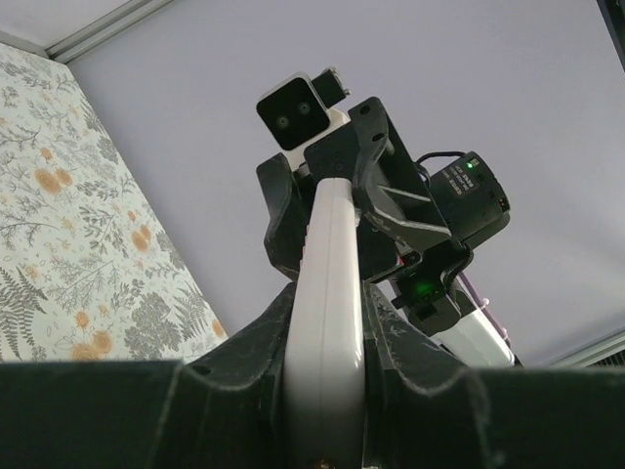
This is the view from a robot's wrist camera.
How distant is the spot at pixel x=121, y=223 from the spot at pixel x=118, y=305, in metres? Roughly 0.174 m.
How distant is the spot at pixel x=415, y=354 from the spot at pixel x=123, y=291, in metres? Roughly 0.640 m.
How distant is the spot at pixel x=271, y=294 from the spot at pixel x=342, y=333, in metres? Roughly 0.827 m.
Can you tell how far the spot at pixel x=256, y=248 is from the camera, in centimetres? I'd say 88.8 cm.
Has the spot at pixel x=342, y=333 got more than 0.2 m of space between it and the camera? Nope
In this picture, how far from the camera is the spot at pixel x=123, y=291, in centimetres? Close to 64.6 cm.
